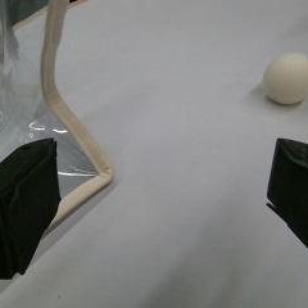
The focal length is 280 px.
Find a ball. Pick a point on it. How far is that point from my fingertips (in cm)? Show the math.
Where the fingertips would meet: pixel (169, 159), depth ≈ 11.2 cm
Ball: pixel (290, 77), depth ≈ 21.2 cm
Forward = object depth − fingertip depth = 21.2 − 11.2 = 10.0 cm
Right of the fingertips ≈ 10.1 cm
Down from the fingertips ≈ -6.1 cm
Distance = √(forward² + right² + down²) = √(10.0² + 10.1² + (-6.1)²) = 15.5 cm
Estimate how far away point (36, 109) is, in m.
0.257
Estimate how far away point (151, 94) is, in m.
0.261
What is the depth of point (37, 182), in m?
0.082
